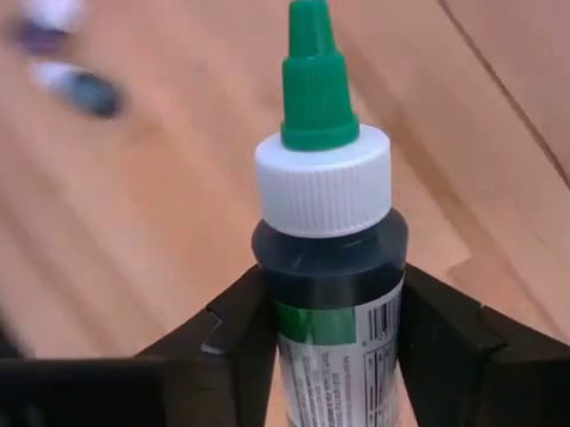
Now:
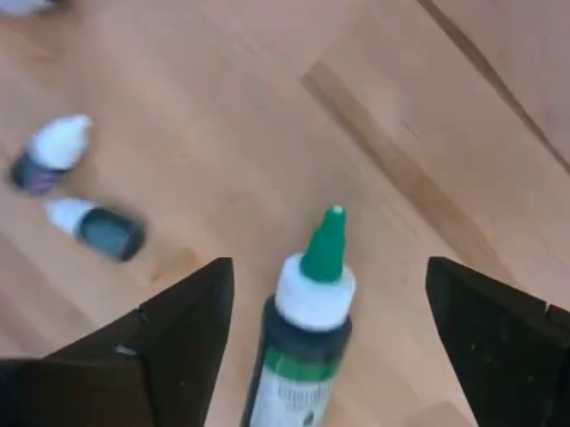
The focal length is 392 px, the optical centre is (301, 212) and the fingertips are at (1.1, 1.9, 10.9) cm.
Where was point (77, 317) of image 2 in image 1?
[55, 189]
